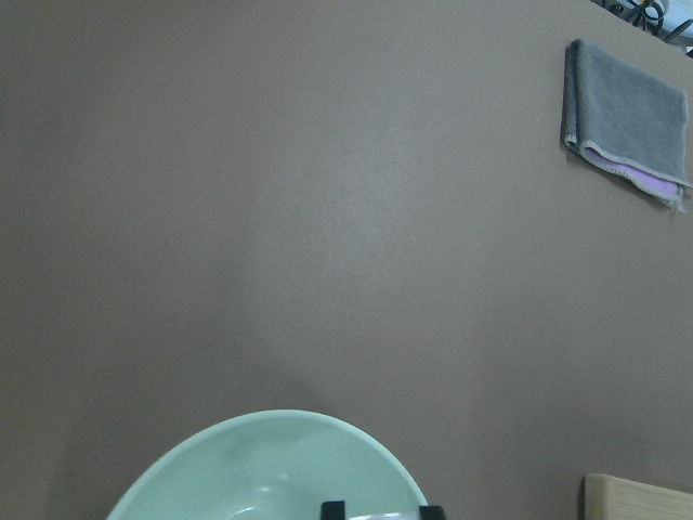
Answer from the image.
Estimate how far from the lens the spot at pixel <5, 424> is. [metres] Number only.
0.209

Which of these is closer to the viewer: the spot at pixel <617, 457> or the spot at pixel <91, 150>?
spot at pixel <91, 150>

Tell me the distance from the camera to the spot at pixel <427, 295>. [metres] Number only.
0.305

Please tell me the depth of the spot at pixel <36, 428> as seen from the camera. [metres] Number only.
0.212

Say the depth of the spot at pixel <562, 418>. [metres] Number only.
0.311

What is the depth value of the spot at pixel <595, 363> in metres? Number only.
0.335

